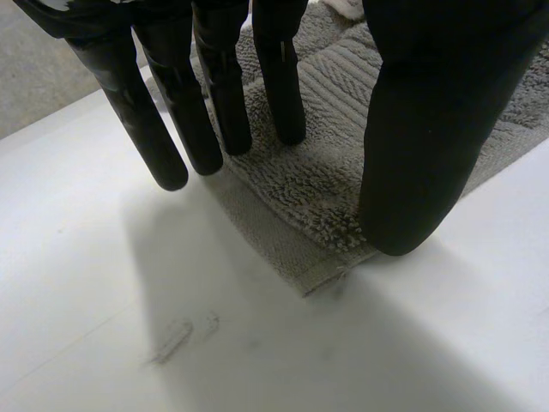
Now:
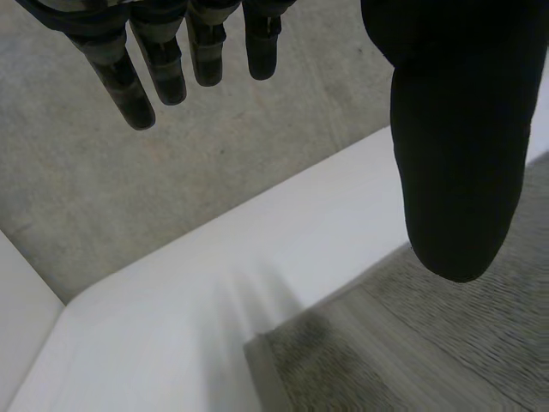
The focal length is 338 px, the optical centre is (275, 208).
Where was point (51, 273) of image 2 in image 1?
out of view
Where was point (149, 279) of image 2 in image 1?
[18, 144]
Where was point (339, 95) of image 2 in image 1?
out of view
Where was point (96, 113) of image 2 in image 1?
out of view
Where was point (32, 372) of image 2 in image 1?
out of view
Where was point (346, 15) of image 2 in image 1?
out of view
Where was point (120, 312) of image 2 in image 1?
out of view
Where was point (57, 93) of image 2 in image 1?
out of view
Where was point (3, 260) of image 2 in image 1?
out of view
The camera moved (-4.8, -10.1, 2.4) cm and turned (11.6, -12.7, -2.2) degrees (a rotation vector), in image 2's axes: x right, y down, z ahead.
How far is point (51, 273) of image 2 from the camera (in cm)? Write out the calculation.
Match in image 1: out of view, so can't triangulate
Estimated depth ≈ 55.5 cm
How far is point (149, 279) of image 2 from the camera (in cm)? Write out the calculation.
Match in image 1: (18, 144)
Lens distortion: small
Corrected for the turn = (18, 144) rotated by (-11.6, 12.7, 2.2) degrees = (125, 210)
Disparity in y = 210 − 279 = -69 px
Pixels from centre = 210 − 208 = 2 px
Depth = (focal length × move down − pixels from centre × move ahead) ÷ disparity = (338 × (-10.1) − 2 × 2.4) ÷ (-69) = (-3413.8 − 4.8) ÷ (-69) = -3418.6 ÷ (-69) = 49.5 cm
